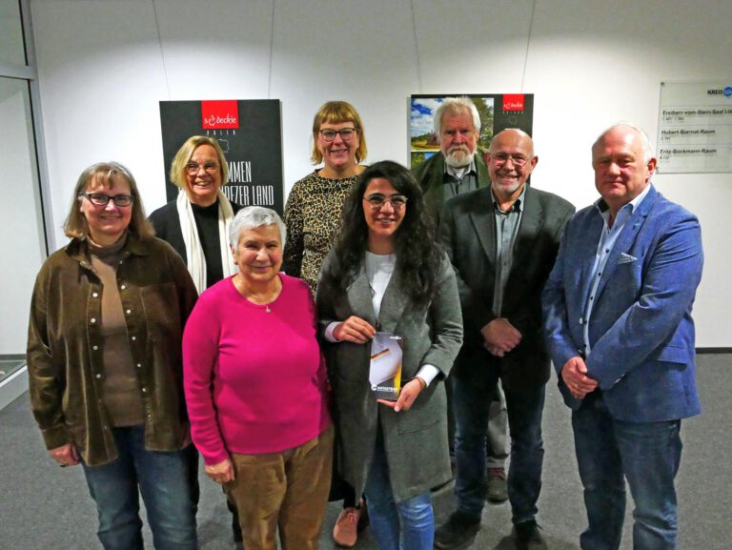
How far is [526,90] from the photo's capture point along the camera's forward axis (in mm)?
4133

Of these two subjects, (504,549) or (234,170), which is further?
(234,170)

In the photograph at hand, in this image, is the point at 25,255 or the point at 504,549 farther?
the point at 25,255

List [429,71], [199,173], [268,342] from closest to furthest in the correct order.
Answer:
1. [268,342]
2. [199,173]
3. [429,71]

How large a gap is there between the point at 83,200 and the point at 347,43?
9.72 ft

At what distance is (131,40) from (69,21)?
1.49ft

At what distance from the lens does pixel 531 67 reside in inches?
161

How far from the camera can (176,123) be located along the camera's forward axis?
4.09 m

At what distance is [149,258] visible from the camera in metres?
1.65

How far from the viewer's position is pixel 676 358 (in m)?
1.58

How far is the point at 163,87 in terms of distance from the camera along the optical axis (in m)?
4.05

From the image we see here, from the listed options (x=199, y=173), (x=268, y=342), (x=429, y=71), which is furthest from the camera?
(x=429, y=71)

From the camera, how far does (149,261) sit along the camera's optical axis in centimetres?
165

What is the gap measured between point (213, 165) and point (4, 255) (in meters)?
2.88

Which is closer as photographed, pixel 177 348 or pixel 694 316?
pixel 177 348

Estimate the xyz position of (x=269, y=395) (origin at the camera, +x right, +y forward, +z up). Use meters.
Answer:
(-0.27, 1.54, -0.34)

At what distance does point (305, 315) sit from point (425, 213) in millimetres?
493

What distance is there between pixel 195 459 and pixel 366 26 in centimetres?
332

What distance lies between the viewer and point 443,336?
5.70 feet

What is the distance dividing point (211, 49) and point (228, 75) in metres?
0.22

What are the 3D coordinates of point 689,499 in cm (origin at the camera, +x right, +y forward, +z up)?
(154, 258, -106)

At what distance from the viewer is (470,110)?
8.10 ft

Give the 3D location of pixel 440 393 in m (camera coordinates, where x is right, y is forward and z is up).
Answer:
(0.24, 1.76, -0.38)
